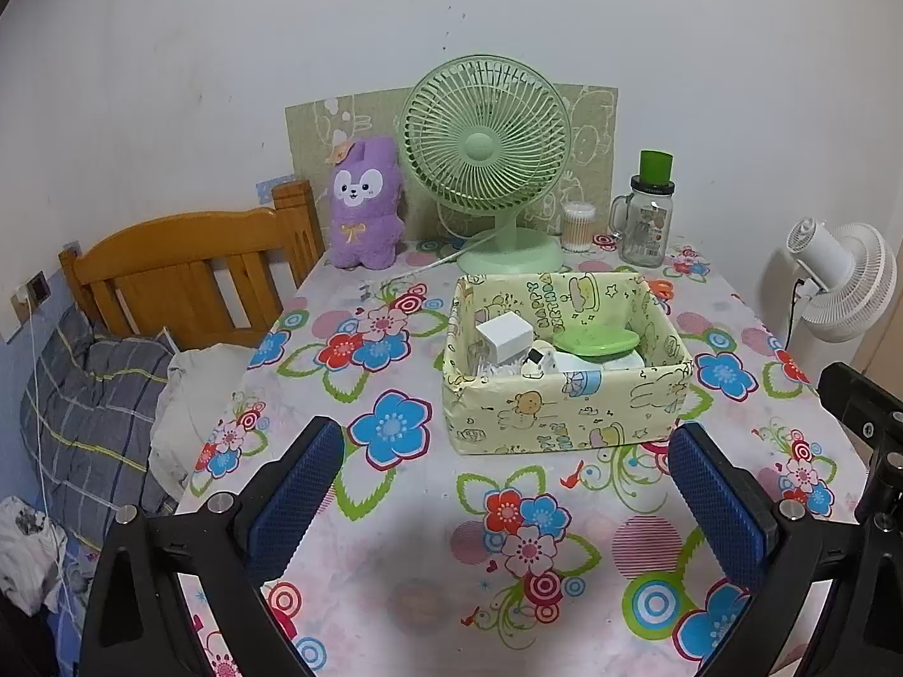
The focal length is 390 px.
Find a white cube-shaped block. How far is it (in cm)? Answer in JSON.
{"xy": [507, 333], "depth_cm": 37.8}
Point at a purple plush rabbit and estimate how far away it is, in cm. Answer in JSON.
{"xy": [366, 233], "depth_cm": 59.7}
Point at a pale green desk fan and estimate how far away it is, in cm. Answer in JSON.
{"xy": [483, 126], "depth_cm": 42.0}
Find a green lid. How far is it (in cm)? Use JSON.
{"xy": [656, 163], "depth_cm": 53.5}
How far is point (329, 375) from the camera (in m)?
0.419
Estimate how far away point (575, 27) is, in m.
0.529
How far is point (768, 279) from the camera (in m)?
0.828
